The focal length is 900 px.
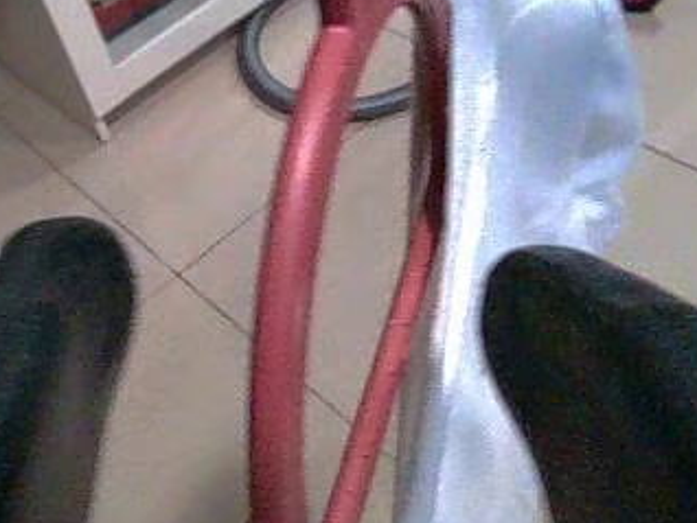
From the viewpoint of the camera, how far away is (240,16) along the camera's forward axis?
130.5cm

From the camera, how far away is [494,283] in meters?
0.11

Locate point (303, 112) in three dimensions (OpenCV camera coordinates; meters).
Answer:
(-0.008, -0.025, 0.148)

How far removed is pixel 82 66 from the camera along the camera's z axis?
117.3cm

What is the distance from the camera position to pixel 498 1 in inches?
6.83

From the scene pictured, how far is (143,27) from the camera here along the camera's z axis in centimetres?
124.2

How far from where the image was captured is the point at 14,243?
0.09m

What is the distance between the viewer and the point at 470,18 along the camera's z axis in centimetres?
16.8

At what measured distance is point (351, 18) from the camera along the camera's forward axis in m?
0.15

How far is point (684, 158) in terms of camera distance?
1.13 m

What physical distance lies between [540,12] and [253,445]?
0.10 meters

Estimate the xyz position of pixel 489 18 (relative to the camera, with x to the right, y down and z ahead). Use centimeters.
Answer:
(2.7, -4.7, 17.2)

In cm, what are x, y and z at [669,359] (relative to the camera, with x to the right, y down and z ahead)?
(2.5, 0.8, 7.5)
